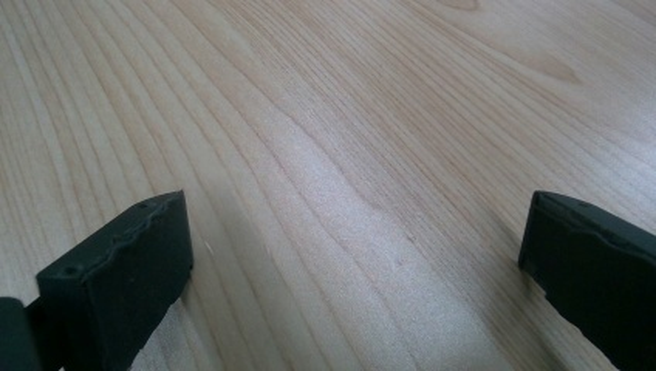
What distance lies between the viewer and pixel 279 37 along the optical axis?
13.2 cm

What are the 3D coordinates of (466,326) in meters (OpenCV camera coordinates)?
(0.036, 0.037, 0.086)

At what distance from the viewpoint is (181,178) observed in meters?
0.10

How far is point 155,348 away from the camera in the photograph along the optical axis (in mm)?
84

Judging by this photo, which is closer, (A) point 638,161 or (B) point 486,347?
(B) point 486,347

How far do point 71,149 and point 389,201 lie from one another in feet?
0.34

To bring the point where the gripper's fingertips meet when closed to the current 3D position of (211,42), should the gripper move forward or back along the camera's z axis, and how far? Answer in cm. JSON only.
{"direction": "forward", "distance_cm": 1.9}

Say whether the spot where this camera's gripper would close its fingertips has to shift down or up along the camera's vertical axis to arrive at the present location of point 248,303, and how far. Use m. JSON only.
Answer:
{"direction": "down", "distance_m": 0.025}

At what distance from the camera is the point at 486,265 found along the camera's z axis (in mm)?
93

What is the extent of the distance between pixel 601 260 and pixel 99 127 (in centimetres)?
14.2

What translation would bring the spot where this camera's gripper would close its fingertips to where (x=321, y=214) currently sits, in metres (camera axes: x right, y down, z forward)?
(-0.011, 0.002, -0.012)

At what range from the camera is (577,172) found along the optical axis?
10.7 cm

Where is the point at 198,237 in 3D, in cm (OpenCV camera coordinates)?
(-3.7, 1.5, 9.7)

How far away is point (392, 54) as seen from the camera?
128 mm

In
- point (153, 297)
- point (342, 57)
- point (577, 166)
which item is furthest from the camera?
point (342, 57)

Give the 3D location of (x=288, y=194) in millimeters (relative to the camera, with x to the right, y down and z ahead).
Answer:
(-12, 3, 103)

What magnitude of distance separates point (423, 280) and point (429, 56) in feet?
0.28

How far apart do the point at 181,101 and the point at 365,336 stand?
0.320 feet

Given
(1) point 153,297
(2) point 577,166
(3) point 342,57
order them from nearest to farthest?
1. (1) point 153,297
2. (2) point 577,166
3. (3) point 342,57

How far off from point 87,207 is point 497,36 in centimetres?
15.8

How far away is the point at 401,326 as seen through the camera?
86mm

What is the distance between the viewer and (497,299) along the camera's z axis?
89 millimetres

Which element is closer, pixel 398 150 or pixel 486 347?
pixel 486 347

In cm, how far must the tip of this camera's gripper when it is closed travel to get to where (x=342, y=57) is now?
5.7

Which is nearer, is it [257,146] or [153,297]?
[153,297]

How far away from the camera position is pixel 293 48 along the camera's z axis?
0.13 meters

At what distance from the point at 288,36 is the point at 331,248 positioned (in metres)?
0.09
